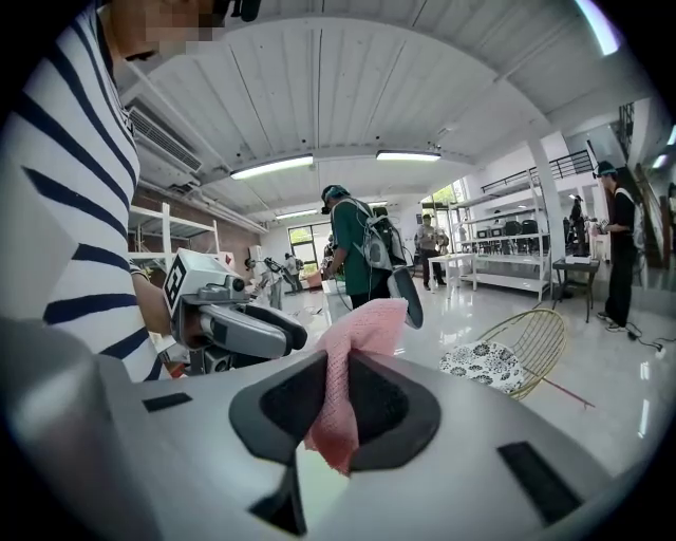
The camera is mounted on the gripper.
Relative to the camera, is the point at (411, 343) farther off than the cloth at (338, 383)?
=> yes
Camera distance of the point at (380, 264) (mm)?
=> 1041 mm
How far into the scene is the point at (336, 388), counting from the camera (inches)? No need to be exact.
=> 4 in
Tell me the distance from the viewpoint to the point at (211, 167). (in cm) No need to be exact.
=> 185 cm
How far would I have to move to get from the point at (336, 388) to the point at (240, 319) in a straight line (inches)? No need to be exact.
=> 4 in
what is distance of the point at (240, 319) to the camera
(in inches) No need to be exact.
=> 5 in
